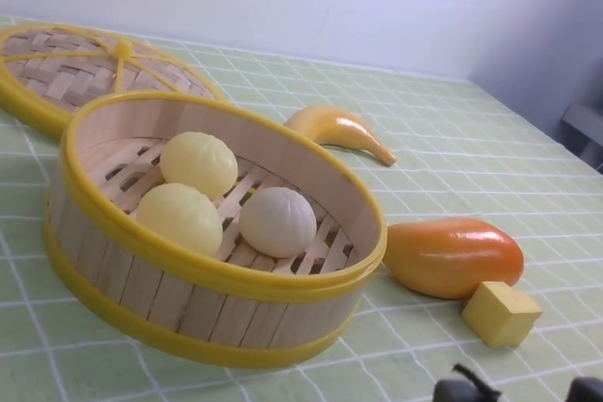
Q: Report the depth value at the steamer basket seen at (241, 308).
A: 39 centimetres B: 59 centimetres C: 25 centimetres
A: A
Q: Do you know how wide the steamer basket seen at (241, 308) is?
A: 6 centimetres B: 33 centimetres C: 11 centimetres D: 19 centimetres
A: D
